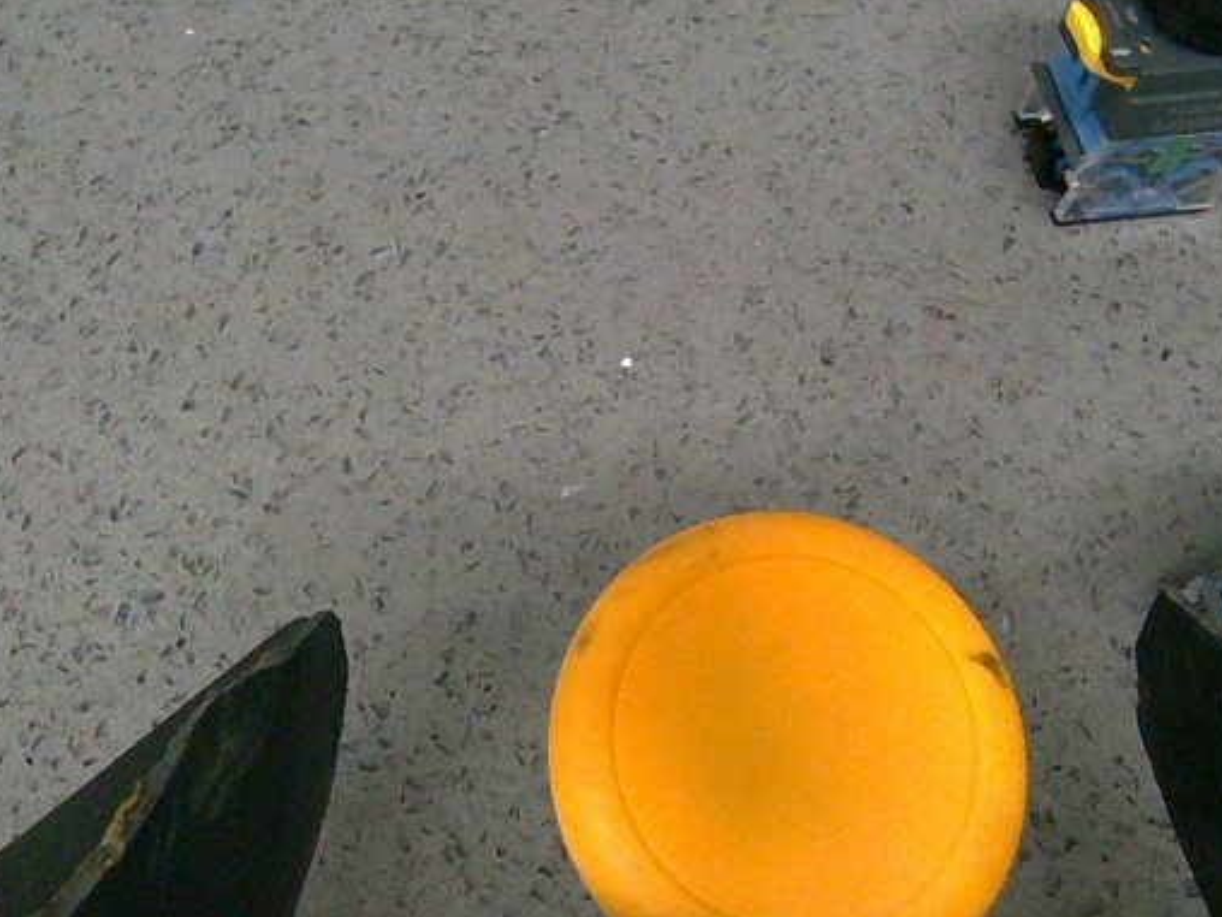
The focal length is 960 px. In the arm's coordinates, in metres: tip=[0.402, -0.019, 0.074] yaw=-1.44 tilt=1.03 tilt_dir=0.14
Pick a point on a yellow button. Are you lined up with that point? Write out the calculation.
Yellow button: pixel (790, 778)
Spot straight below the gripper: (733, 607)
Gap right in the image ≈ 0.001 m
Gap up in the image ≈ -0.020 m
Image right, in the arm's axes = (cos(yaw), sin(yaw)) = (cos(-1.44), sin(-1.44)) = (0.130, -0.991)
Image up, in the arm's axes = (-sin(yaw), cos(yaw)) = (0.991, 0.130)
Move = gap right × image right + gap up × image up = 0.001 × (0.130, -0.991) + (-0.020) × (0.991, 0.130) = (-0.020, -0.004) m
New position = tip + move = (0.402, -0.019) + (-0.020, -0.004) = (0.382, -0.023) m
Length of the move = √((-0.020)² + (-0.004)²) = 0.02040 m
Lined up (within 0.02 m)? 0.02040 ≥ 0.02, so no
